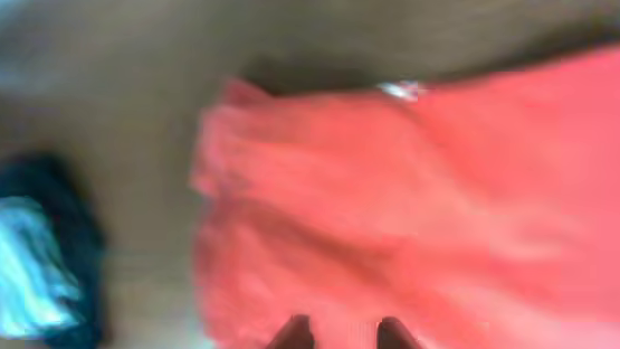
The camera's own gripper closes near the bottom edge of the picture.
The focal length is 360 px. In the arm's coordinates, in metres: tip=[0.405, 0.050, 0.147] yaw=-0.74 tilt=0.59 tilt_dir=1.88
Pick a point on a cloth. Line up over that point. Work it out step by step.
Cloth: at (478, 210)
Going straight down, the gripper lands at: (467, 224)
Error right in the picture ≈ 0.007 m
Error up in the picture ≈ 0.009 m
Picture right, in the arm's axes = (cos(yaw), sin(yaw)) = (cos(-0.74), sin(-0.74)) = (0.738, -0.674)
Picture up, in the arm's axes = (-sin(yaw), cos(yaw)) = (0.674, 0.738)
Move = error right × picture right + error up × picture up = 0.007 × (0.738, -0.674) + 0.009 × (0.674, 0.738) = (0.011, 0.002) m
New position = tip + move = (0.405, 0.050) + (0.011, 0.002) = (0.416, 0.052) m
Distance to move = √(0.011² + 0.002²) = 0.011 m
Already lined up (within 0.02 m)? 0.011 < 0.02, so yes
